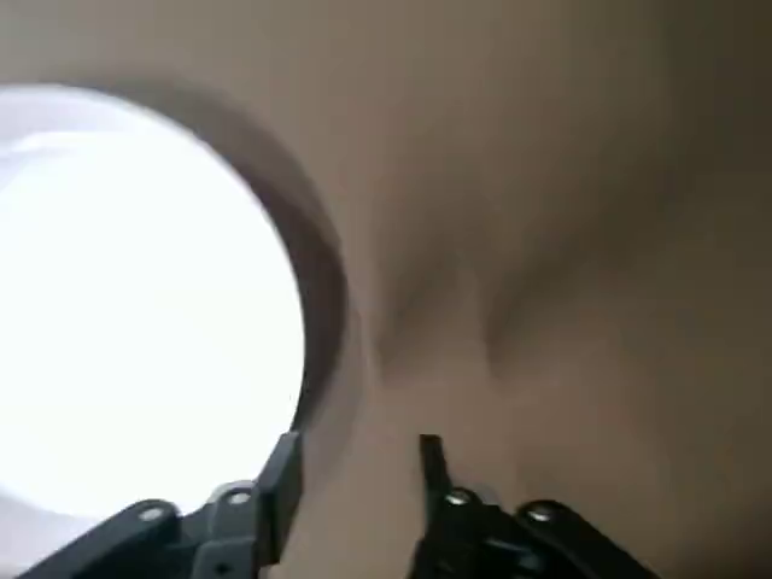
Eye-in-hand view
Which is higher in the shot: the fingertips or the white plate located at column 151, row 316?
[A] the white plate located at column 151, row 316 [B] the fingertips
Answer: [A] the white plate located at column 151, row 316
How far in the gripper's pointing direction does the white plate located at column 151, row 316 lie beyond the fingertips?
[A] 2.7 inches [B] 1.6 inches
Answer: [B] 1.6 inches
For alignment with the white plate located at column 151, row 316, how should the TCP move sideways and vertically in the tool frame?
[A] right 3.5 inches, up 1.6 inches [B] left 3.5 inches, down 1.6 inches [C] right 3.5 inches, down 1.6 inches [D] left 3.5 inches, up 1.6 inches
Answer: [D] left 3.5 inches, up 1.6 inches
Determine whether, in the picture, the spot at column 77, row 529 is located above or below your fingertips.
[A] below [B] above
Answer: [A] below
